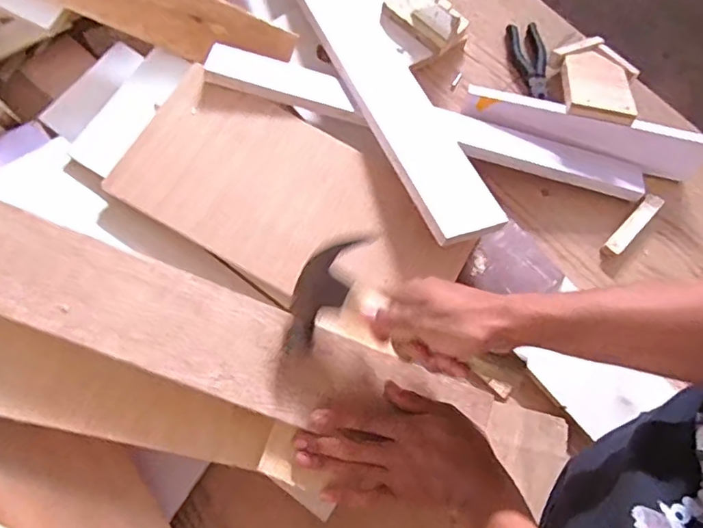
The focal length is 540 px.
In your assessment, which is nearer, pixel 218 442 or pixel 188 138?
pixel 218 442

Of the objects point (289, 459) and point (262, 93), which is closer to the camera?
point (289, 459)

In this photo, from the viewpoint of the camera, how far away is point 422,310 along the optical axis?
0.449 meters

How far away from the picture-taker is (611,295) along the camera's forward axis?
0.426 metres

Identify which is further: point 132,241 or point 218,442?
point 132,241

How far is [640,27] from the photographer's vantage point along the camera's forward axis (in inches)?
72.37

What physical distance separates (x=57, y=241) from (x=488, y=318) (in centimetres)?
39.2

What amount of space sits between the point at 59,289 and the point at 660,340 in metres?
0.503

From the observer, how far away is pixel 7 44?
683 millimetres

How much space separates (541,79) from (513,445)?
1.577 ft

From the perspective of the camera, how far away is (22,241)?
1.618 feet

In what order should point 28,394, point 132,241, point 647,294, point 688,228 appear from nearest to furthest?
1. point 647,294
2. point 28,394
3. point 132,241
4. point 688,228

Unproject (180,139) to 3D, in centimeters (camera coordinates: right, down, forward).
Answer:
(-19.9, -14.5, 62.9)

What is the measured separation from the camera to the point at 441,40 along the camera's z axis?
2.395 feet

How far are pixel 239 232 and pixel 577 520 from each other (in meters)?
0.431

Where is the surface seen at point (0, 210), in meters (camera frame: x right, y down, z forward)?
(-0.322, -0.049, 0.496)

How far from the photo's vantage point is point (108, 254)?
0.504m

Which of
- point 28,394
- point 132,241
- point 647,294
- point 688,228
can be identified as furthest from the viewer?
point 688,228

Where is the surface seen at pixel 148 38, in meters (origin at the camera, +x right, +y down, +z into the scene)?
(-0.247, -0.274, 0.657)

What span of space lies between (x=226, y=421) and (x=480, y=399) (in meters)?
0.254

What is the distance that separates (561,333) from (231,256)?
0.356 meters

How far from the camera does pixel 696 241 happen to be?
0.683 m

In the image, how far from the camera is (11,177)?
61.3cm
